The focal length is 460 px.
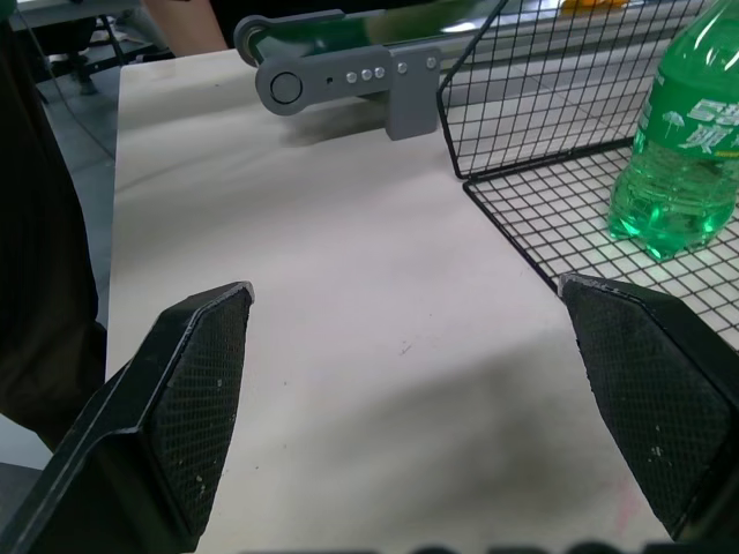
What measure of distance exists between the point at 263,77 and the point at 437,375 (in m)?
0.220

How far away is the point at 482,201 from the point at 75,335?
0.716m

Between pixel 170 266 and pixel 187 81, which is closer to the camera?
pixel 170 266

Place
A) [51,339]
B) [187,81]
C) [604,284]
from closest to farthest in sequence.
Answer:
[604,284] < [187,81] < [51,339]

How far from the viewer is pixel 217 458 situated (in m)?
0.078

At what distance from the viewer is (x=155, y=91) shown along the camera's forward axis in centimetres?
46.1

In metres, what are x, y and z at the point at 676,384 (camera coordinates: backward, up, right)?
(-0.065, -0.016, 0.045)

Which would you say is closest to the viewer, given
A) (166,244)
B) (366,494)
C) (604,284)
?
(604,284)

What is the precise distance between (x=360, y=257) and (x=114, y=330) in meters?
0.138

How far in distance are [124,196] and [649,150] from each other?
329 mm

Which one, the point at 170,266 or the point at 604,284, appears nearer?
the point at 604,284

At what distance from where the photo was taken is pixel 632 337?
7.5cm

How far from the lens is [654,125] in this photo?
22.7 cm

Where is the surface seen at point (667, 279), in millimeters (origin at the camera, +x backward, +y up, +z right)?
(-250, -3, 168)

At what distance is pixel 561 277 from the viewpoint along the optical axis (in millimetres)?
103

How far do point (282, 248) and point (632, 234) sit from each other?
207 mm

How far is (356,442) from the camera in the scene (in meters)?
0.185

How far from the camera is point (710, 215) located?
0.239 meters

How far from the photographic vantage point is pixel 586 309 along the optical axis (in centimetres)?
9.2

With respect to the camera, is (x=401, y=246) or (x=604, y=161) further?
(x=604, y=161)

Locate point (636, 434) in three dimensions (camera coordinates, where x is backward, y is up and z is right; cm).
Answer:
(-7.5, -2.7, 4.6)

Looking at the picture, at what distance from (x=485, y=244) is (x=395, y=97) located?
0.138 metres

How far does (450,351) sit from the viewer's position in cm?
21.9
